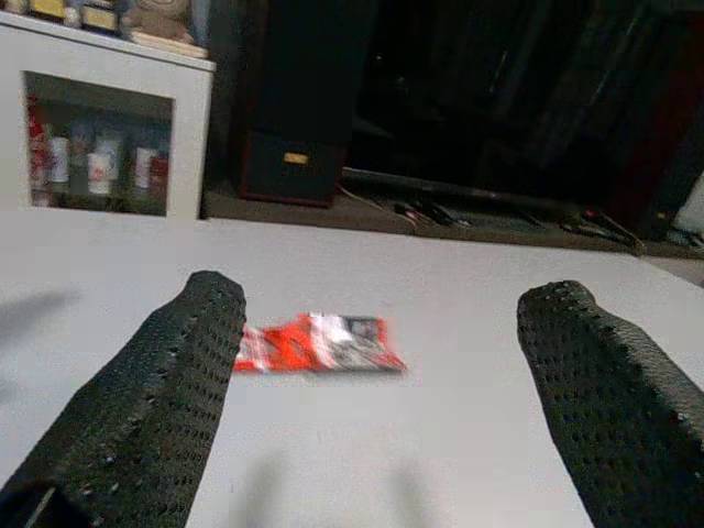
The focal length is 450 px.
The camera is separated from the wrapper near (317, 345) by 31.2 centimetres.
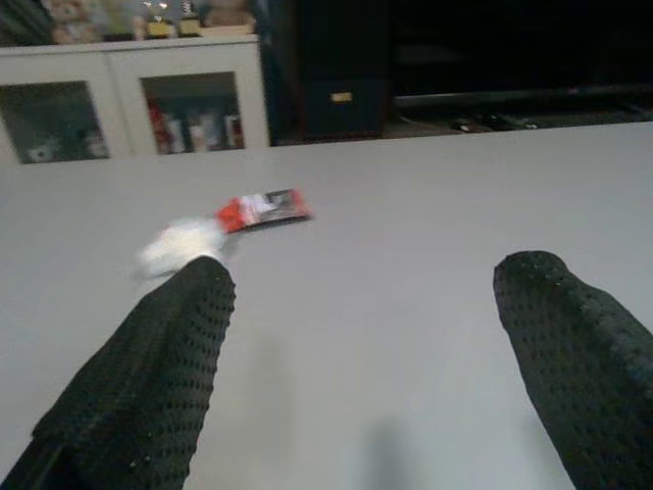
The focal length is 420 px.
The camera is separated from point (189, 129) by 111.3 centimetres.
